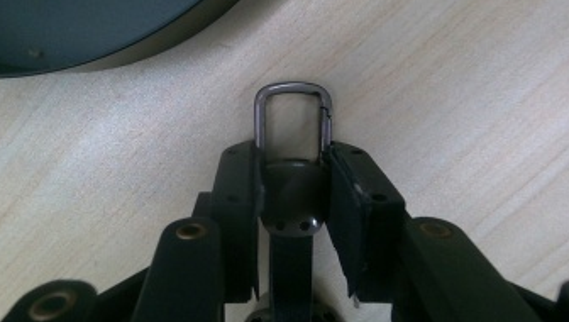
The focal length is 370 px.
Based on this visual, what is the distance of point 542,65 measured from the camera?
0.353 feet

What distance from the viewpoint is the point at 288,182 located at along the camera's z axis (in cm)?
8.7

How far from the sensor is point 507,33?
0.343 ft

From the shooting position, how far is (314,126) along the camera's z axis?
0.103 meters

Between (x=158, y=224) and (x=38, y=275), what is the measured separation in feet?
0.141

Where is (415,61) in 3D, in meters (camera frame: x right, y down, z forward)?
(0.036, -0.028, 0.105)

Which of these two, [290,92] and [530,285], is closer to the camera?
[290,92]

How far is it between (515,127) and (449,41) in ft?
0.108

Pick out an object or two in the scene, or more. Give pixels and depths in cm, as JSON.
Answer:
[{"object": "dark key fob", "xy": [292, 200], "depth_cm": 8.8}]

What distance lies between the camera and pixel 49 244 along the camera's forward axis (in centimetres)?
11.0

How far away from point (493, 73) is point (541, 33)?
1.6 centimetres

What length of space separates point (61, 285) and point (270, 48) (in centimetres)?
7.4

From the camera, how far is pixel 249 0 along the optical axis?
97 mm

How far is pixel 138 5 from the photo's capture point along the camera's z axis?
9.5 centimetres

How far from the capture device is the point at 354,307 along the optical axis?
0.401ft

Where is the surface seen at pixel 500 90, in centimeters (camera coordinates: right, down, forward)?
(6.1, -2.0, 10.9)
